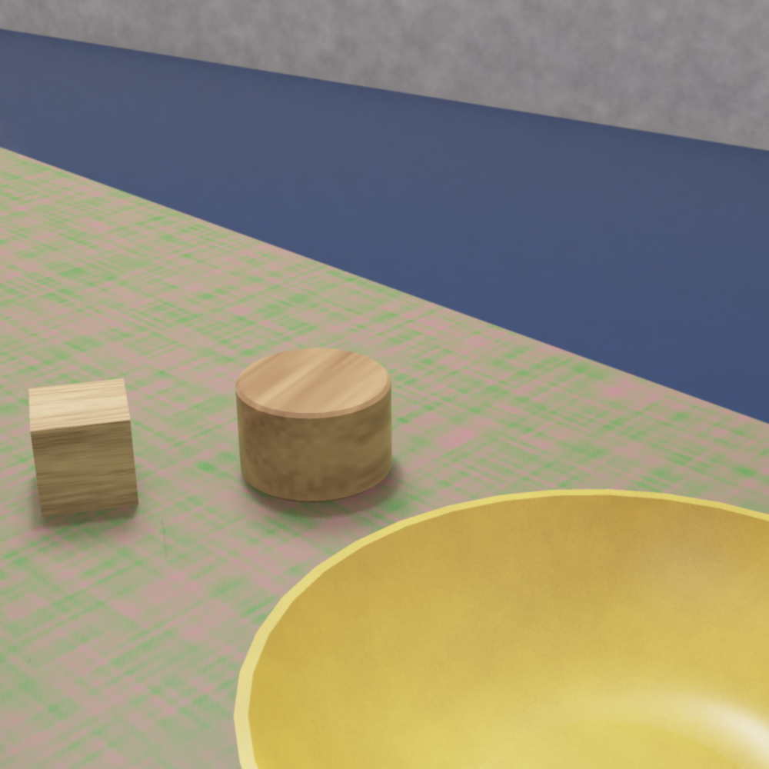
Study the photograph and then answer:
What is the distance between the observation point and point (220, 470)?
492 mm

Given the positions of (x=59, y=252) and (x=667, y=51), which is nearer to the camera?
(x=59, y=252)

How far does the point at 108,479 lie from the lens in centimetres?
46.6

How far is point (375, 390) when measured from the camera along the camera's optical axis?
47.2cm

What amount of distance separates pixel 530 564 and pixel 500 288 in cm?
249.8

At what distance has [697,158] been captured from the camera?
3.62m

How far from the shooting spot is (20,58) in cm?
464.9

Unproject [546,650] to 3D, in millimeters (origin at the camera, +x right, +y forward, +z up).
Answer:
(43, 381, -70)

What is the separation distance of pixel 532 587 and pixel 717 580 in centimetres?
4.9

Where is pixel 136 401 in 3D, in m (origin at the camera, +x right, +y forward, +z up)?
(-0.093, 0.539, -0.006)

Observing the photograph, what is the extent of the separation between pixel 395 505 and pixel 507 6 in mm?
3630

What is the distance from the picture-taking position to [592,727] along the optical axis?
1.195ft

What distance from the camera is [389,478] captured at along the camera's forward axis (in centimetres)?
48.6

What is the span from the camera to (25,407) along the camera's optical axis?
21.10 inches

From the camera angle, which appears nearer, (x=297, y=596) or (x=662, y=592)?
(x=297, y=596)

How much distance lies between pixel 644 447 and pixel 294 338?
0.521 feet

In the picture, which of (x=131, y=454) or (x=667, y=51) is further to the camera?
(x=667, y=51)

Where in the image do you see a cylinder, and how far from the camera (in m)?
(314,424), 0.458 m
